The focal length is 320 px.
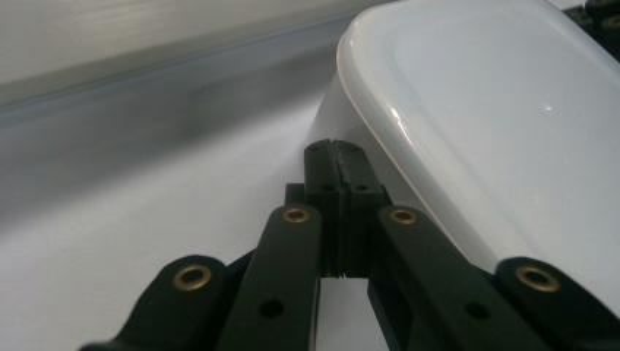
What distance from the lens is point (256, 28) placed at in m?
0.156

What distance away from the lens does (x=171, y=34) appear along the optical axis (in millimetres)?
133

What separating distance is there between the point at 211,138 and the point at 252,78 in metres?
0.041

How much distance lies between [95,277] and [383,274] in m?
0.089

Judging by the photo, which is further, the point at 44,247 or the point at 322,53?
the point at 322,53

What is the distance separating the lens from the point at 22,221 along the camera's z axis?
0.328 feet

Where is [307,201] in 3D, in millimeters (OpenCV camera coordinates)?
(0, 7, 83)

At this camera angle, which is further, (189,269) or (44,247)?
(44,247)

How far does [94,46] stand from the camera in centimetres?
12.0

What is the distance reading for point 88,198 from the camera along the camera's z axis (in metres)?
0.109

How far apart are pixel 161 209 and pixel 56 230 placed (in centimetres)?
3.2

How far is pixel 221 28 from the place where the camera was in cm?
14.3

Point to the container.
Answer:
[496, 110]

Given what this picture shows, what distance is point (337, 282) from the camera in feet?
0.358

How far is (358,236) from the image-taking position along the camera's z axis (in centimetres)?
8.2

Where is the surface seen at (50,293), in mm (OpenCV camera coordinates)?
(-77, 35, 94)

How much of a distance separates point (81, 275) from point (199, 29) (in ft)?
0.348
